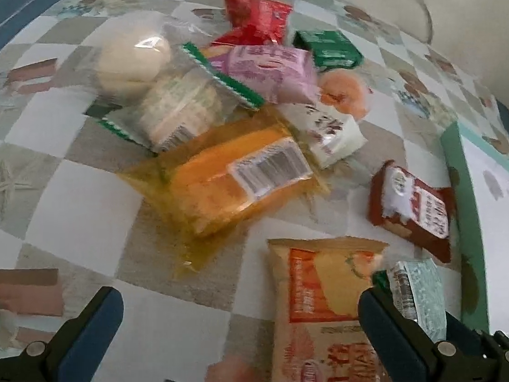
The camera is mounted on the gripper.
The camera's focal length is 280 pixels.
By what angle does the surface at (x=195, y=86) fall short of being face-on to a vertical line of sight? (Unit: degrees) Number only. 20
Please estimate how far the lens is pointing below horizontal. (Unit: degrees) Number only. 59
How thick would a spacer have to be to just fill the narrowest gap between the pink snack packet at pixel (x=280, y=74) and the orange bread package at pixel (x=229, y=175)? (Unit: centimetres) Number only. 1
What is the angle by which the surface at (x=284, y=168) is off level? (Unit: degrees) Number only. 11
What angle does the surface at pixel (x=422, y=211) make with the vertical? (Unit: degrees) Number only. 85
